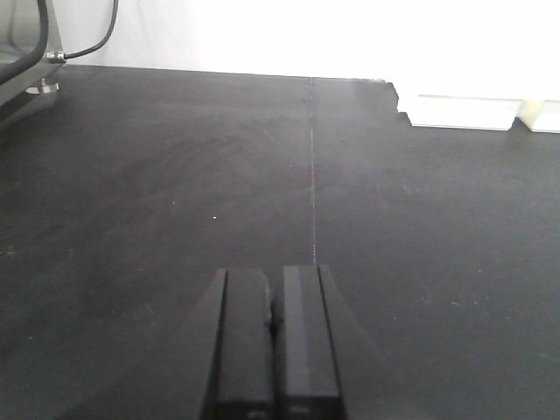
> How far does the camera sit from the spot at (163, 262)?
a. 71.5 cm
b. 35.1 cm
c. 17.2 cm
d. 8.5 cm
b.
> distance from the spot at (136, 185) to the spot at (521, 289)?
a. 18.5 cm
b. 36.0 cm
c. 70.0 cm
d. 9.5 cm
b.
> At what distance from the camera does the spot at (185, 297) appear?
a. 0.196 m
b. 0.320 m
b.
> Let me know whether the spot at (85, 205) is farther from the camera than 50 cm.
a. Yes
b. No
b.
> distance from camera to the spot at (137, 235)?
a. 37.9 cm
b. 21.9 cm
a.
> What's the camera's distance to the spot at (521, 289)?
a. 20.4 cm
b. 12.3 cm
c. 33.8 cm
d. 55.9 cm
c.
